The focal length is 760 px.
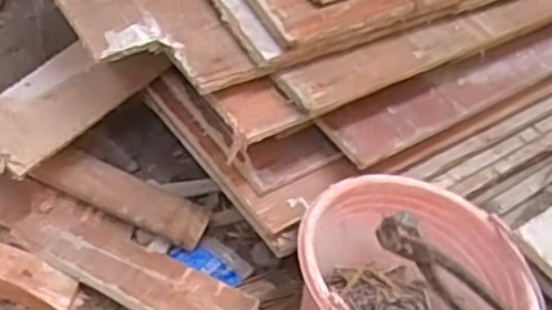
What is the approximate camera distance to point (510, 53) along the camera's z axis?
1.048 metres

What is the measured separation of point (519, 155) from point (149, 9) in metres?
0.584

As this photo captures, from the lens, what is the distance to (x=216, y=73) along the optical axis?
2.572 feet

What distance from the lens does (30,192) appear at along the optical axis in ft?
3.186

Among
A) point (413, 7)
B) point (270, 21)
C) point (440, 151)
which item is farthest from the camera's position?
point (440, 151)

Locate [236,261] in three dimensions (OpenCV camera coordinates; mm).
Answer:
(-52, 139, 987)

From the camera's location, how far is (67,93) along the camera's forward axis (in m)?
0.913

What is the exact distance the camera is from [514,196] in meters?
1.187

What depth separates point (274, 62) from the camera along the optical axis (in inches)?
31.24

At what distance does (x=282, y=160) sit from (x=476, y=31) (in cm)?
27.5

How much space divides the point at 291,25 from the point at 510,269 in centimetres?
36.6

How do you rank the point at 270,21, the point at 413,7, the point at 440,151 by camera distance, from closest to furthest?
the point at 270,21
the point at 413,7
the point at 440,151

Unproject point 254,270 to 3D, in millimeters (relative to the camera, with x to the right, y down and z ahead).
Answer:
(-29, 152, 993)

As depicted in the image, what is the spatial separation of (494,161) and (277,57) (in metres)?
0.438

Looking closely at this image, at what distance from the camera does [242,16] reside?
2.686 feet

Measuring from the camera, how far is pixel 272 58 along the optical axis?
2.596 ft

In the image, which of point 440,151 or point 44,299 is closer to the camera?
point 44,299

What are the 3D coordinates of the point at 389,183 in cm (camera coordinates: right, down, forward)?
(13.0, 3.4, 92.2)

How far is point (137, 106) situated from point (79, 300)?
1.050 feet

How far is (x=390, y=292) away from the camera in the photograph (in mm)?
950

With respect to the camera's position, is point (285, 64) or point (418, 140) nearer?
point (285, 64)

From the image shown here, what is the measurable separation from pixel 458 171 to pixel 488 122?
74 mm
